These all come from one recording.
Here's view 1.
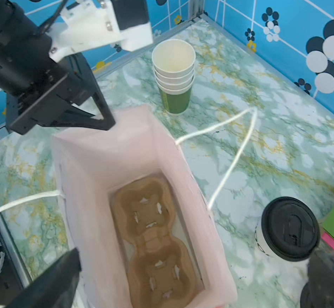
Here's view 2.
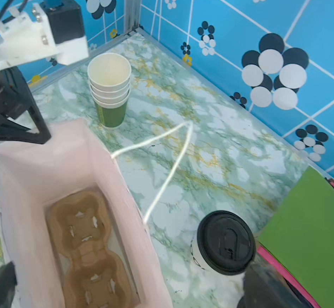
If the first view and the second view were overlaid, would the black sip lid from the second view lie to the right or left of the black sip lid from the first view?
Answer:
left
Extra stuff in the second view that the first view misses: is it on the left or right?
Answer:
right
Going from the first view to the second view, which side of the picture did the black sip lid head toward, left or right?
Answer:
left
